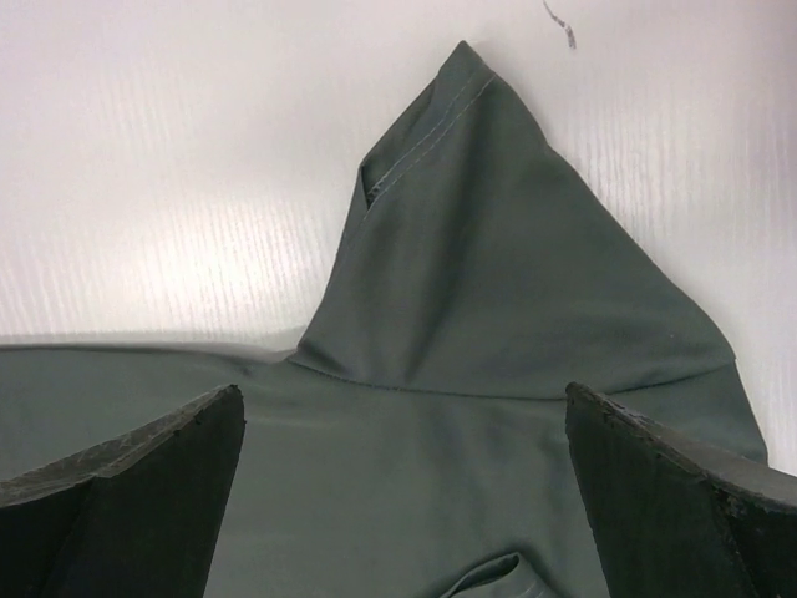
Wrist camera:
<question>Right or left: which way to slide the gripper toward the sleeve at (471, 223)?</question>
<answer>Right.</answer>
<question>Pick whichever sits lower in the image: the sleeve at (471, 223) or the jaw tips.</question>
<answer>The jaw tips.</answer>
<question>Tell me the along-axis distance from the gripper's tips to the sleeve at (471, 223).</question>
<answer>About 9.0cm.</answer>
